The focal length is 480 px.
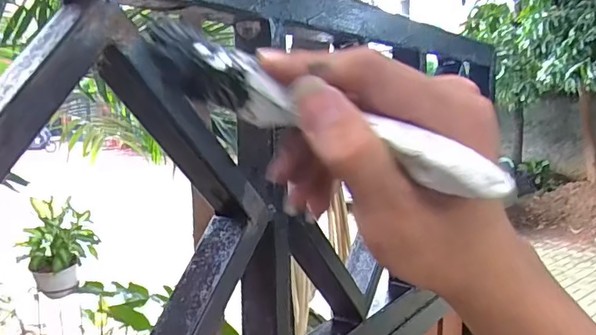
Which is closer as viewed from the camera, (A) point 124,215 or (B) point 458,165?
(B) point 458,165

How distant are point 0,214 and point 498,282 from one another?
104.32 inches

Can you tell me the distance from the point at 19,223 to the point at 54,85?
2.48m

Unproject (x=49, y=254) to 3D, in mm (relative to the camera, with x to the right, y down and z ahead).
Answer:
(-1244, 437, 2398)

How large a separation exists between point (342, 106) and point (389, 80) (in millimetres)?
21

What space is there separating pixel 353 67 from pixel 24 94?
0.505ft

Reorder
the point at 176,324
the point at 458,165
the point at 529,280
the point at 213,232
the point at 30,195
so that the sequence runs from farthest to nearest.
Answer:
the point at 30,195 > the point at 213,232 > the point at 176,324 > the point at 529,280 > the point at 458,165

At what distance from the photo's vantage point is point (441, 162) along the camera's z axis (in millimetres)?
169

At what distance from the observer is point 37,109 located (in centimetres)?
22.6

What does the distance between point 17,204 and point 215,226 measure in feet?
7.79

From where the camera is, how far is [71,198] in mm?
2483

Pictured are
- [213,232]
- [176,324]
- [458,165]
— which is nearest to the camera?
[458,165]

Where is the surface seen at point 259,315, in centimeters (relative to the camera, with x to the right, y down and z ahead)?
(-3.1, 12.1, 39.1)

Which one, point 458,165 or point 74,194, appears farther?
point 74,194

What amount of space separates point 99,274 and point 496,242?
2.62 meters

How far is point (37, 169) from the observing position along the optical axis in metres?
2.38

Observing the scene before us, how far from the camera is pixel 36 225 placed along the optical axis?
7.823 ft

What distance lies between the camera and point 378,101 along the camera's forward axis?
0.18 meters

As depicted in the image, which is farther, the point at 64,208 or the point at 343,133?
the point at 64,208

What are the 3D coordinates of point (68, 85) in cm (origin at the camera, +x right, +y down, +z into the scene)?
(-11.4, -4.1, 23.8)

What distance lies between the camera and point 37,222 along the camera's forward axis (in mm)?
2390

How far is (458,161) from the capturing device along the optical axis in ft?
0.55

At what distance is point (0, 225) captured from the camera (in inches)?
93.24
